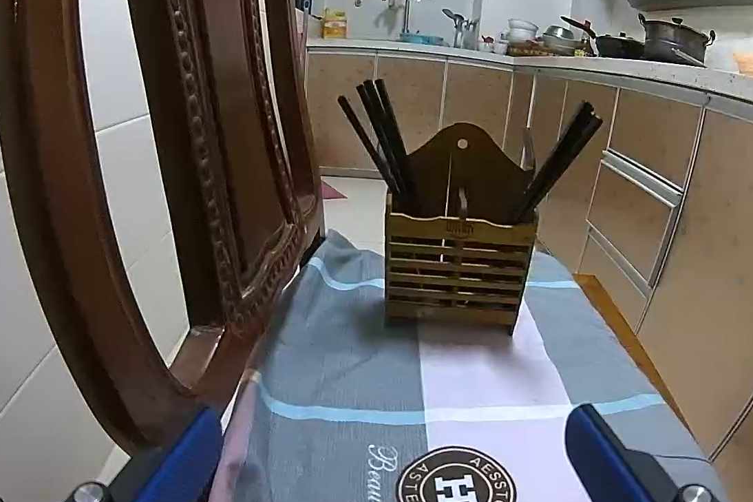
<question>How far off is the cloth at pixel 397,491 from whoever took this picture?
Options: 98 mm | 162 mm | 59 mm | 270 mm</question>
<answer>270 mm</answer>
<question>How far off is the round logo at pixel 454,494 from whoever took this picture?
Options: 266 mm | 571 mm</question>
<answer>266 mm</answer>
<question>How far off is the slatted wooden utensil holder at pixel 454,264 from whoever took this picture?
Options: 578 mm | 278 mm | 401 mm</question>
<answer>401 mm</answer>
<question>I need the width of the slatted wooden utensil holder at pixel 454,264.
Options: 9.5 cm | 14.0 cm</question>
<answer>14.0 cm</answer>
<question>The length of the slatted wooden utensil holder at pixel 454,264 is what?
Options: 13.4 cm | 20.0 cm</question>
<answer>20.0 cm</answer>
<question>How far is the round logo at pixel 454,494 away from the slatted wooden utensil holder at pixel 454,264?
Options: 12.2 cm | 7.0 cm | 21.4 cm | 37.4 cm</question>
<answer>21.4 cm</answer>
